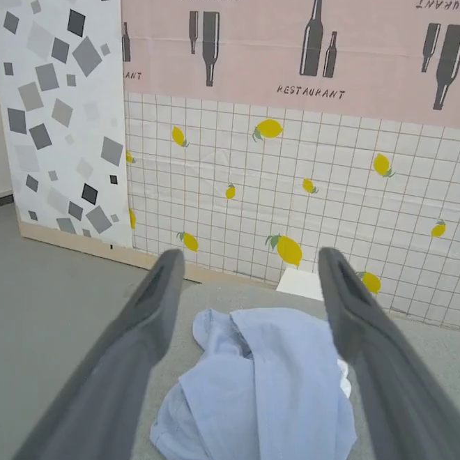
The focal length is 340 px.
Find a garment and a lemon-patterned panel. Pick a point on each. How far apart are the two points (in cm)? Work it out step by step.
Garment: at (266, 401), depth ≈ 29.3 cm
Lemon-patterned panel: at (350, 184), depth ≈ 94.3 cm
Offset across the image ≈ 40.6 cm
Depth offset = 94.3 − 29.3 = 65.0 cm
Distance = √(offset across the image² + depth offset²) = √(40.6² + 65.0²) = 76.6 cm
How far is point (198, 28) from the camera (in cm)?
91.0
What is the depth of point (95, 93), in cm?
108.8
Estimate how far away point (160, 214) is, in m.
1.19
